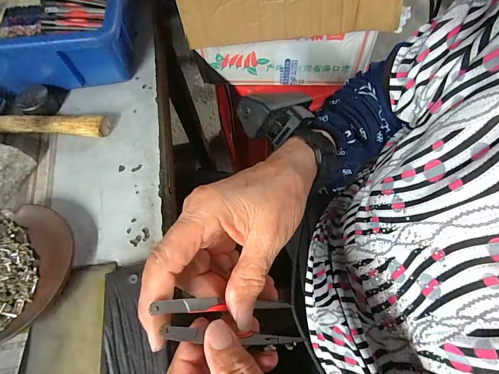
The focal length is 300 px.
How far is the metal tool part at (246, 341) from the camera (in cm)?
17.6
